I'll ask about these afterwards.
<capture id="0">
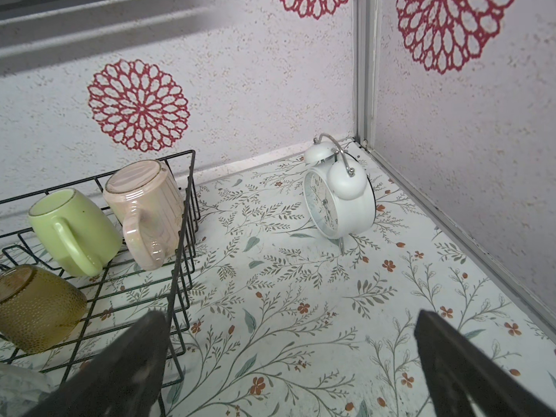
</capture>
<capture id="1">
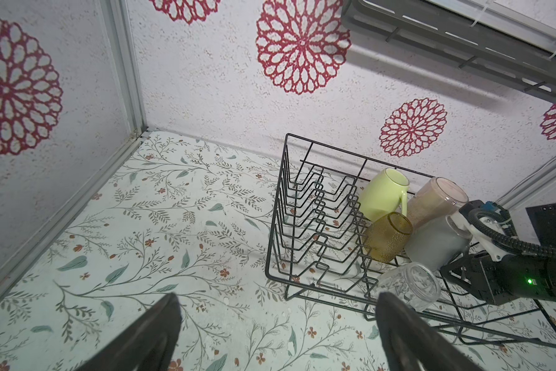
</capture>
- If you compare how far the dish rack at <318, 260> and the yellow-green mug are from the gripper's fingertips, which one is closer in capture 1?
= dish rack
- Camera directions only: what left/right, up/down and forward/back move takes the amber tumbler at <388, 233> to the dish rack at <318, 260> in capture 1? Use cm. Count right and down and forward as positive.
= (-13.3, +5.3, +1.4)
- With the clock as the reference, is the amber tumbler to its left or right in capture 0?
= left
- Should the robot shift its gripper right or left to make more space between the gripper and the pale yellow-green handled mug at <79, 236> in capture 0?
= right
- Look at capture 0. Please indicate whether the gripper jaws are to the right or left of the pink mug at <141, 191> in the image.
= right
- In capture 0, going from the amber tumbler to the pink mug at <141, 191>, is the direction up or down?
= up
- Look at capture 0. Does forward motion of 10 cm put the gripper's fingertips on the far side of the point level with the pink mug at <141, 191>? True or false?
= False.
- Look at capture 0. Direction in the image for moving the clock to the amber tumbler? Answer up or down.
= down
